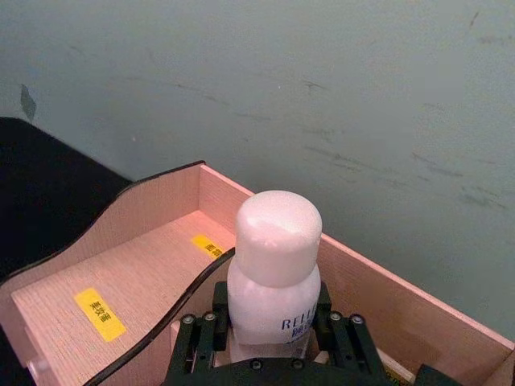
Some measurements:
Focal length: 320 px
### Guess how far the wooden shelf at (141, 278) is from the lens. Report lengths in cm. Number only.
24.9

